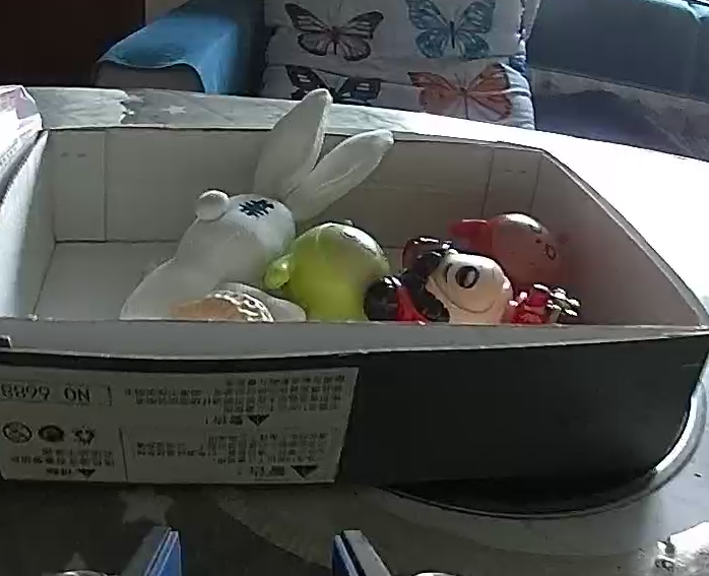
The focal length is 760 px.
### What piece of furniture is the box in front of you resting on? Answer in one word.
Table

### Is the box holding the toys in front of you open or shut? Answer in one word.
Open

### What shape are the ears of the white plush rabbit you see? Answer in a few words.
Long and narrow

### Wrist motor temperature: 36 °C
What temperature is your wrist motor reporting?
My wrist motor is reporting 36 °C.

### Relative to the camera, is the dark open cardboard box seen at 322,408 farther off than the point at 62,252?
No

